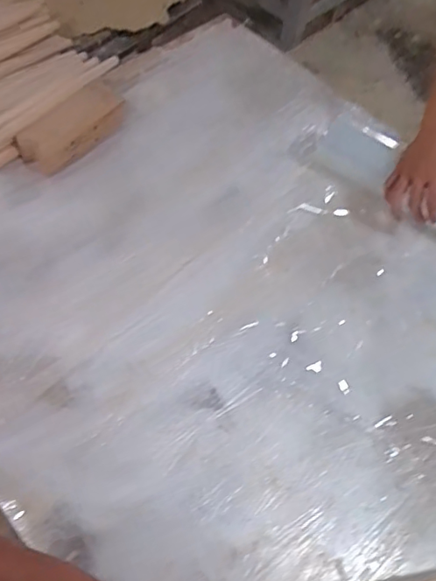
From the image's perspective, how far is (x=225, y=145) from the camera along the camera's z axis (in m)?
1.059

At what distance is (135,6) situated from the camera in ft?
4.512

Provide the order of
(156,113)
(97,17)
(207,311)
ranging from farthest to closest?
1. (97,17)
2. (156,113)
3. (207,311)

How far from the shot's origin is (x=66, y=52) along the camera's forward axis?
108.1cm

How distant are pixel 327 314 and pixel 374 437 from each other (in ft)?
0.687

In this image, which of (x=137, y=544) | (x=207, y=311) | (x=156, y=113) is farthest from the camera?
(x=156, y=113)

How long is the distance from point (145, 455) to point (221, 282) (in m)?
0.315

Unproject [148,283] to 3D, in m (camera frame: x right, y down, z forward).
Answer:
(-0.119, -0.008, 0.869)

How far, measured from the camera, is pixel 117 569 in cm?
62.6

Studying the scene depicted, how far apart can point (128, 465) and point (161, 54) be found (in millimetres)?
907

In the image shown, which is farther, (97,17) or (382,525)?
(97,17)

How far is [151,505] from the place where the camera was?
0.675m

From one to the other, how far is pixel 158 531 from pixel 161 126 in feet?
2.516

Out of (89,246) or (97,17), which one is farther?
(97,17)

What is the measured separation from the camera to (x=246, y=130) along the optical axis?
3.598ft

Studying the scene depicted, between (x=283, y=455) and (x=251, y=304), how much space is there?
0.814 ft

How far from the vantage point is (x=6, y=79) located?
39.29 inches

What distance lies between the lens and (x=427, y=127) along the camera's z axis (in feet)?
2.933

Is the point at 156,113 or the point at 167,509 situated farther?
the point at 156,113

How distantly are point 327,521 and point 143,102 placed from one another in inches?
33.64

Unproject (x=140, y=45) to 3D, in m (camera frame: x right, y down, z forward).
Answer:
(-0.184, -0.555, 1.232)

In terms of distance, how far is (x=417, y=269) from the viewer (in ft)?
3.125

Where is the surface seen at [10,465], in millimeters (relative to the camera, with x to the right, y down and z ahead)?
(-289, 244, 686)
